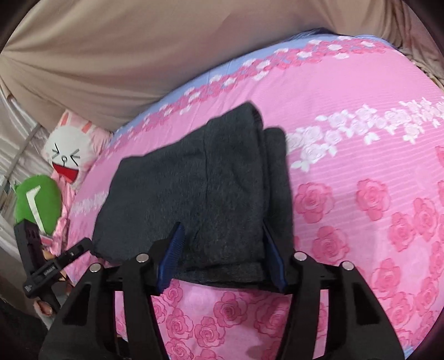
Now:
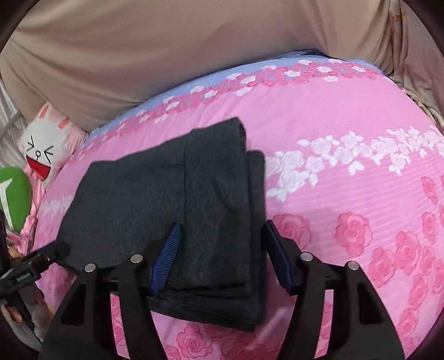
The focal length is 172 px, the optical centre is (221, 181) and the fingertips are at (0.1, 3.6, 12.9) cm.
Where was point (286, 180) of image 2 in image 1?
[308, 152]
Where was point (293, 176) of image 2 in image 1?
[314, 149]
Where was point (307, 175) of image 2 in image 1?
[326, 147]
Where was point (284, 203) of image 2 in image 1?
[307, 173]
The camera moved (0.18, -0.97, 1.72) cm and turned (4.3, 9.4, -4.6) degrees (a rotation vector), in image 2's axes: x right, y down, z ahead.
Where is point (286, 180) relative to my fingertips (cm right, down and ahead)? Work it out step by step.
In image 1: (308, 152)
Lens distortion: too large to triangulate
Depth: about 15.7 cm
Right of the camera: about 6.2 cm
Down from the camera: about -0.1 cm
From the fingertips = (right, down, depth) - fingertips = (6.2, -0.1, 15.7) - (0.1, 3.6, 12.9) = (6.1, -3.7, 2.8) cm
Between the fingers? no
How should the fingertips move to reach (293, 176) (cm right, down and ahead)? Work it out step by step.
In image 1: (314, 149)
Lens distortion: too large to triangulate
Depth: about 15.7 cm
Right of the camera: about 6.9 cm
Down from the camera: about -0.4 cm
From the fingertips = (right, down, depth) - fingertips = (6.9, -0.4, 15.7) - (0.1, 3.6, 12.9) = (6.8, -4.0, 2.8) cm
Between the fingers? no
